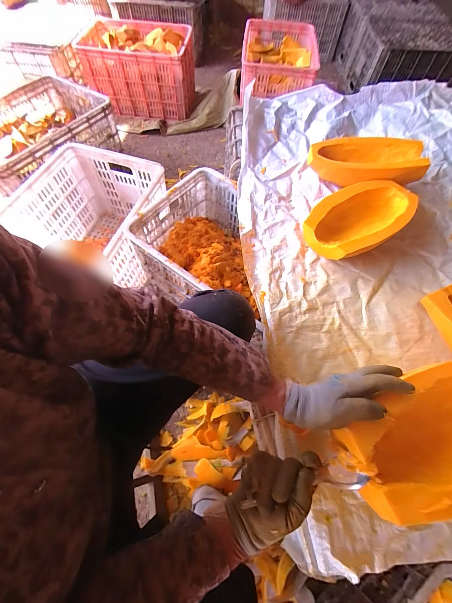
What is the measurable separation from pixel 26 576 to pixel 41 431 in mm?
95

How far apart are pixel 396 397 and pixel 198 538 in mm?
303

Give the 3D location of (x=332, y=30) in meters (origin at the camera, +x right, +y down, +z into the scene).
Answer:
(0.750, -1.902, 1.816)

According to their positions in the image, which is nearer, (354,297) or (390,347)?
(390,347)

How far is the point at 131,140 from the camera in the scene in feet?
4.374

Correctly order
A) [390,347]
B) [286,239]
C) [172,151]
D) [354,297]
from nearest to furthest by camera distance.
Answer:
[390,347] < [354,297] < [286,239] < [172,151]

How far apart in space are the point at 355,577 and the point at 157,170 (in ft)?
3.228

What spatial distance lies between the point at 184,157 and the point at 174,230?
66.9 centimetres

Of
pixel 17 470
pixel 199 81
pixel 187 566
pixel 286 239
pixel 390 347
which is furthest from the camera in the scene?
pixel 199 81

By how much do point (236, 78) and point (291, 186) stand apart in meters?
1.099

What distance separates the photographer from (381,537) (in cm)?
36.0

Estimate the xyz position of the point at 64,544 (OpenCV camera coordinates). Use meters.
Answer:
(-0.138, 0.207, 0.221)

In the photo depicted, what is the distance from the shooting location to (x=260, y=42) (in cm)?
136.5

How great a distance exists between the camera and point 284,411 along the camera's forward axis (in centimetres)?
34.3

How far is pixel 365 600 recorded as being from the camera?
457 mm

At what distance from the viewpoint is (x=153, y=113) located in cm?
135.1

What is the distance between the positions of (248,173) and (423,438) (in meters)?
0.680

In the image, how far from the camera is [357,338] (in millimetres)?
490

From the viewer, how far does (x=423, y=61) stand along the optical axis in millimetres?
1452

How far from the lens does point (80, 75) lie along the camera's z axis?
1.178m

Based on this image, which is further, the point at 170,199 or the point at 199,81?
the point at 199,81

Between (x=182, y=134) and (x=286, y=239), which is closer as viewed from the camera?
(x=286, y=239)

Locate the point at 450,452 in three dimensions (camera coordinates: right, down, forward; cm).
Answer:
(31.7, 21.3, 36.6)
